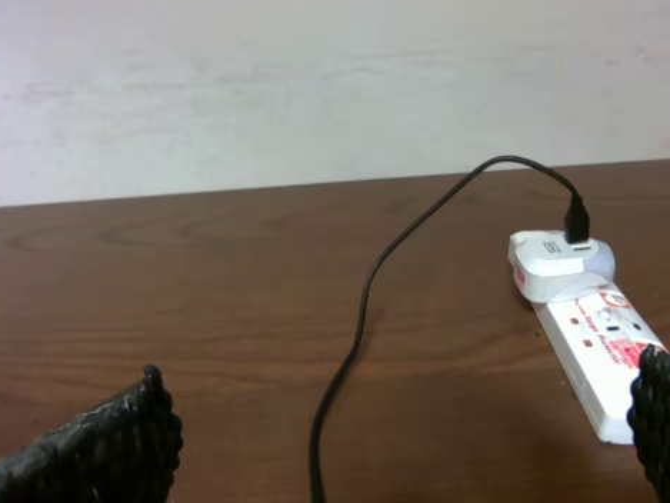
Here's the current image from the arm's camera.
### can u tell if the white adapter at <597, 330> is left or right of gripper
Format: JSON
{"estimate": "right"}

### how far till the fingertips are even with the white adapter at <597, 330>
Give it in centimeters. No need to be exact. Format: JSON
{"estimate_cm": 18}

